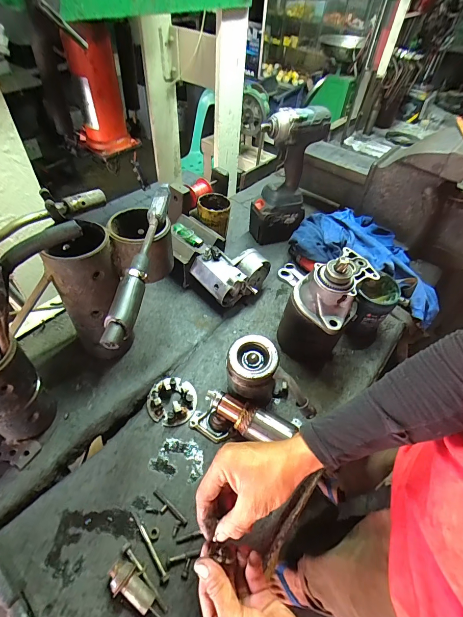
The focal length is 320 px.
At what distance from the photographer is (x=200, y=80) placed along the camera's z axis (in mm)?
993

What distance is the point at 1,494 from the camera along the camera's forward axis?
426 millimetres

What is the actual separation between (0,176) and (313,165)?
711 millimetres

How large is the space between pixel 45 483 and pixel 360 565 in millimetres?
480

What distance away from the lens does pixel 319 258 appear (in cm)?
73.6

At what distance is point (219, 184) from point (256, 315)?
1.132 feet

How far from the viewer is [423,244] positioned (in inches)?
30.87

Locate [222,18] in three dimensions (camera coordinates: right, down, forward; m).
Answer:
(-0.023, -0.695, 0.765)

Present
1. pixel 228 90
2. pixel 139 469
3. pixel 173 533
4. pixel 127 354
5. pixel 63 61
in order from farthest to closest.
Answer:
pixel 228 90 > pixel 63 61 > pixel 127 354 > pixel 139 469 > pixel 173 533

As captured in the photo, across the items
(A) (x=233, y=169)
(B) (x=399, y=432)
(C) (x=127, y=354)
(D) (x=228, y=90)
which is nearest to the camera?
(B) (x=399, y=432)

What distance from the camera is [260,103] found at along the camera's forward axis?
3.766ft

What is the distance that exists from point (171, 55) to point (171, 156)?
33.3cm

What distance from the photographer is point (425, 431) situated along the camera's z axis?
333mm

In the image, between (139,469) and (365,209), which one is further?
(365,209)

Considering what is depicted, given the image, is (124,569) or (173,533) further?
(173,533)

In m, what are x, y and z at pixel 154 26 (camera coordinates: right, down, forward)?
(-0.214, -0.783, 0.887)

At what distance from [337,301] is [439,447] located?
0.742 feet

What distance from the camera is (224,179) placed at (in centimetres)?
77.4

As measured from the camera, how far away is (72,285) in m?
0.428

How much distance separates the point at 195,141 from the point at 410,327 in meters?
2.099

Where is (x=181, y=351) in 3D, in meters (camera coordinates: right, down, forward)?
(-0.093, 0.080, 0.595)

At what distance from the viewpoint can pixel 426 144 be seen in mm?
654

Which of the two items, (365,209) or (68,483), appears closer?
(68,483)
